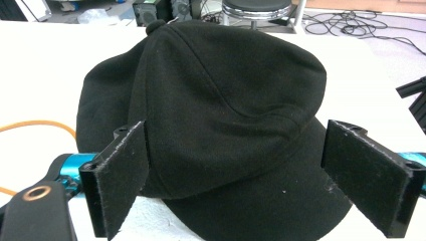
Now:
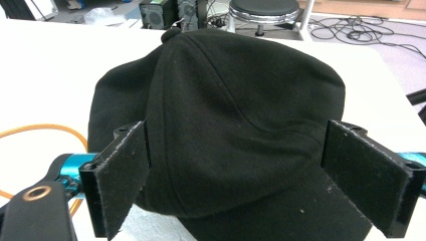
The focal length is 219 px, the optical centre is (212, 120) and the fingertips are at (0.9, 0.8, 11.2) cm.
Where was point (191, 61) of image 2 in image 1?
[174, 51]
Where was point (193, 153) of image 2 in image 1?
[174, 136]
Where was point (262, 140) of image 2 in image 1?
[244, 123]
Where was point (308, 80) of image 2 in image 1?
[290, 67]
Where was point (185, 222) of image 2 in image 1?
[170, 205]
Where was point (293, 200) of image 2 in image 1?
[275, 180]
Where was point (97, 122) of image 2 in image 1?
[85, 113]
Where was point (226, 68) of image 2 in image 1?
[209, 57]
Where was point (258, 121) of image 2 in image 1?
[241, 106]
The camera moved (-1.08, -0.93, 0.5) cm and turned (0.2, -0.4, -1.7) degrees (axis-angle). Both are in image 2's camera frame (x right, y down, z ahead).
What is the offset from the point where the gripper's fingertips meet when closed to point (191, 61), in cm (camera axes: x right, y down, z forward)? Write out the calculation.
Same point in image 1: (174, 51)
Lens distortion: small
With the camera's turn undone = (174, 51) rotated by (-0.2, 0.4, 1.7) degrees = (178, 51)
Parallax in x = 178 - 191 = -13 px
Pixels from centre = 178 - 212 = -34 px
Depth = (focal length * move right - pixels from centre * move ahead) / parallax = (219 * (-1.08) - (-34) * 0.5) / (-13) = (-236.52 - (-17)) / (-13) = -219.52 / (-13) = 16.9 cm
Right of the camera = (x - centre x) * depth / focal length = (191 - 212) * 16.9 / 219 = -1.6 cm
Down from the camera = (y - centre y) * depth / focal length = (61 - 120) * 16.9 / 219 = -4.6 cm
From the fingertips = (right, down, depth) - fingertips = (-1.6, -4.6, 16.9) - (0.9, 0.8, 11.2) = (-2.5, -5.4, 5.7) cm
Is that point where the fingertips would close? no
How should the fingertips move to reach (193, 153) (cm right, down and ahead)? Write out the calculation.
Same point in image 1: (174, 136)
Lens distortion: small
With the camera's turn undone = (174, 136) rotated by (-0.2, 0.4, 1.7) degrees = (175, 136)
Parallax in x = 175 - 193 = -18 px
Pixels from centre = 175 - 212 = -37 px
Depth = (focal length * move right - pixels from centre * move ahead) / parallax = (219 * (-1.08) - (-37) * 0.5) / (-18) = (-236.52 - (-18.5)) / (-18) = -218.02 / (-18) = 12.1 cm
Right of the camera = (x - centre x) * depth / focal length = (193 - 212) * 12.1 / 219 = -1.0 cm
Down from the camera = (y - centre y) * depth / focal length = (153 - 120) * 12.1 / 219 = 1.8 cm
From the fingertips = (right, down, depth) - fingertips = (-1.0, 1.8, 12.1) - (0.9, 0.8, 11.2) = (-1.9, 1.0, 0.9) cm
Is that point where the fingertips would close? maybe
